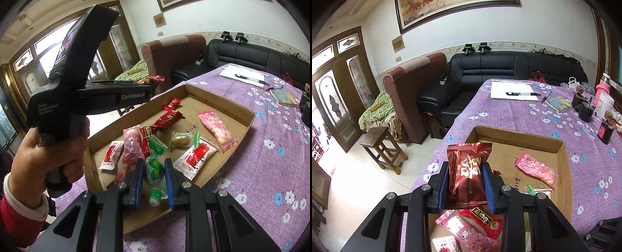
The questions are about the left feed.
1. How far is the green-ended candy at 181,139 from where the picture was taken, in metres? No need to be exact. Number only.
0.19
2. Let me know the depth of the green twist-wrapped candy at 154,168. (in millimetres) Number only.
105
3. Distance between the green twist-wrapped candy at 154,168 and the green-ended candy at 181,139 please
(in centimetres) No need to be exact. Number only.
10
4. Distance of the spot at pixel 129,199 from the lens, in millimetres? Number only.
66
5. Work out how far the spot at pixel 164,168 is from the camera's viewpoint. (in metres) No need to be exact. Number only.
0.11
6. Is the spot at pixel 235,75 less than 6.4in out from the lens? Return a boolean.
false
